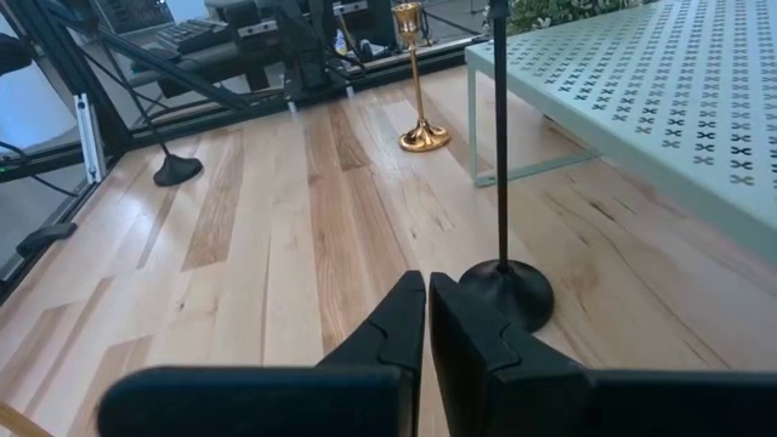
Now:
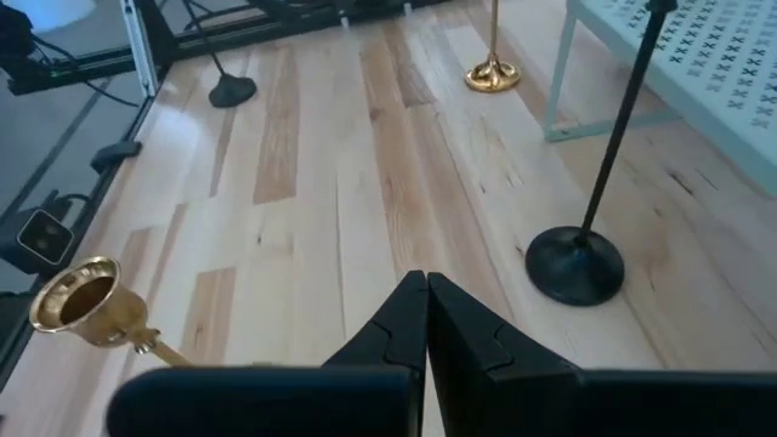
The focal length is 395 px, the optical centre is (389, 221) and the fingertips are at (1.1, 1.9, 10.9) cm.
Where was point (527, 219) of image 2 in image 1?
[457, 257]
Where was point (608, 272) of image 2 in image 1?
[537, 298]
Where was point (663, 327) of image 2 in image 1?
[599, 348]
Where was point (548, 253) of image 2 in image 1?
[476, 285]
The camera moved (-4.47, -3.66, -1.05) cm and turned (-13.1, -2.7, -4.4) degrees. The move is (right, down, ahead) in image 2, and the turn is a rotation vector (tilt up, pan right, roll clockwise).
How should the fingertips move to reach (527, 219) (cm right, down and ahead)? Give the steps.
Same point in image 1: (457, 257)
Lens distortion: small
Without the rotation = (457, 257) rotated by (13.1, 2.7, 4.4) degrees = (477, 172)
Parallax in x = 477 - 527 = -50 px
Pixels from centre = 477 - 389 = 88 px
Depth = (focal length · move right - pixels from centre · move ahead) / parallax = (395 · (-4.47) - 88 · (-1.05)) / (-50) = (-1765.65 - (-92.4)) / (-50) = -1673.25 / (-50) = 33.5 cm
Right of the camera = (x - centre x) · depth / focal length = (527 - 389) · 33.5 / 395 = 11.7 cm
Down from the camera = (y - centre y) · depth / focal length = (219 - 221) · 33.5 / 395 = -0.2 cm
Offset = (right, down, depth) - fingertips = (11.7, -0.2, 33.5) - (1.1, 1.9, 10.9) = (10.6, -2.1, 22.6) cm
Between the fingers? no
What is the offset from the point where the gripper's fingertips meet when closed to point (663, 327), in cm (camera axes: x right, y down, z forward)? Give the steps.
Same point in image 1: (599, 348)
Lens distortion: small
Without the rotation = (599, 348) rotated by (13.1, 2.7, 4.4) degrees = (605, 271)
Parallax in x = 605 - 663 = -58 px
Pixels from centre = 605 - 389 = 216 px
Depth = (focal length · move right - pixels from centre · move ahead) / parallax = (395 · (-4.47) - 216 · (-1.05)) / (-58) = (-1765.65 - (-226.8)) / (-58) = -1538.85 / (-58) = 26.5 cm
Right of the camera ≈ 18.6 cm
Down from the camera ≈ 7.2 cm
Offset = (right, down, depth) - fingertips = (18.6, 7.2, 26.5) - (1.1, 1.9, 10.9) = (17.5, 5.3, 15.6) cm
Between the fingers? no
